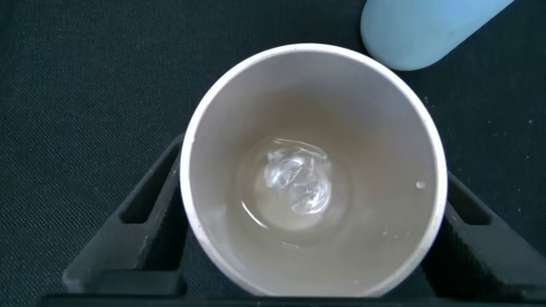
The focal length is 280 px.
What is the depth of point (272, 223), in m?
0.135
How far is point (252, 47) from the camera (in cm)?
20.0
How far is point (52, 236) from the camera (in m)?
0.165
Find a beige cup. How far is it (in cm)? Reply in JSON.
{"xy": [385, 128], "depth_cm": 9.7}
